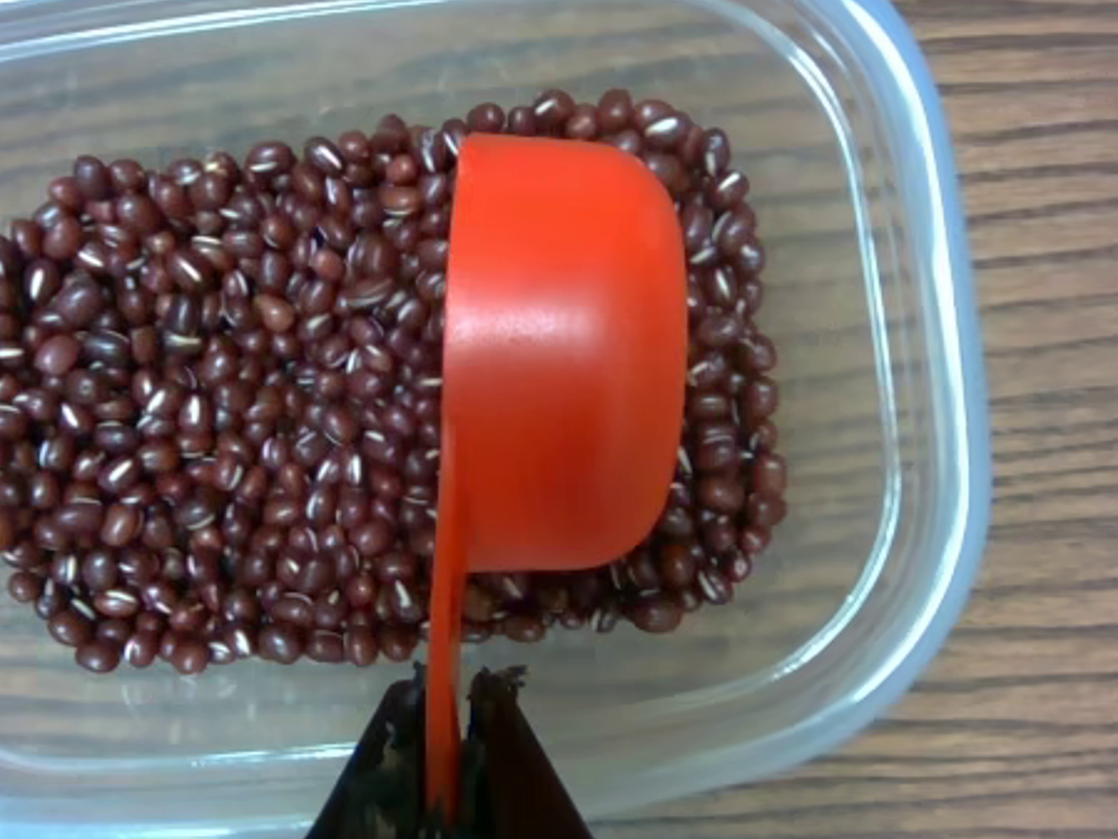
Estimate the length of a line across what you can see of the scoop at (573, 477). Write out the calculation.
Actual size ≈ 2.8 cm
Edge pixels: (440, 470), (668, 482)
Size in pixels = √((668 - 440)² + (482 - 470)²) = 228 px
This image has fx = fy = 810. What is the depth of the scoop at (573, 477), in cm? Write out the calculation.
Depth = focal length · actual size / size in pixels = 810 · 2.8 / 228 = 9.9 cm
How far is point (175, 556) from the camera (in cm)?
14.1
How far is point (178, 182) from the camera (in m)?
0.14
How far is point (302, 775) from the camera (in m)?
0.17
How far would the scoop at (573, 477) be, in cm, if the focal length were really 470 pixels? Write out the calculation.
Depth = focal length · actual size / size in pixels = 470 · 2.8 / 228 = 5.8 cm
